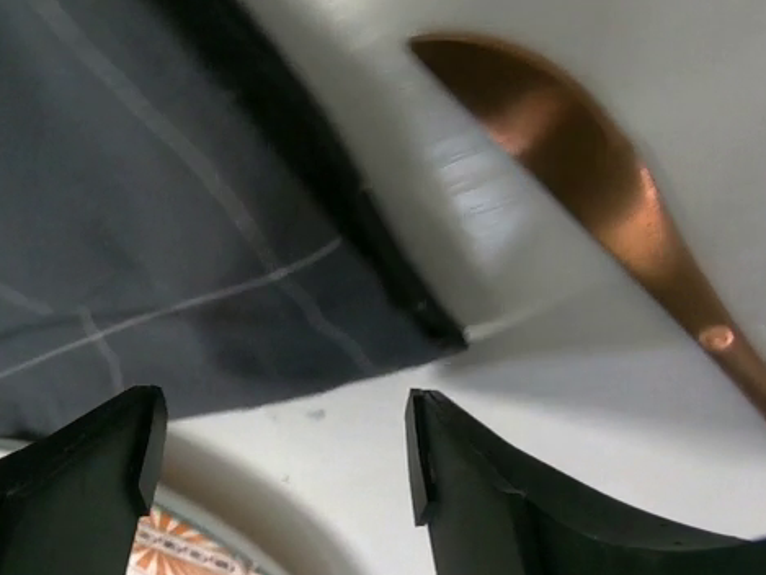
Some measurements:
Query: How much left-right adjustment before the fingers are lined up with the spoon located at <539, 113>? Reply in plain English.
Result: I need to move sideways to line up with the spoon located at <539, 113>, and the move is 4.2 centimetres right.
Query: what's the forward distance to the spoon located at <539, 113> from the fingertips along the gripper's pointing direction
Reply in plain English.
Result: The along-axis distance from the fingertips to the spoon located at <539, 113> works out to 0.9 centimetres.
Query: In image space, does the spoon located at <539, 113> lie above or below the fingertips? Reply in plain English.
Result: The spoon located at <539, 113> appears above the fingertips in the image.
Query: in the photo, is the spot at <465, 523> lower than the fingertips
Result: Yes.
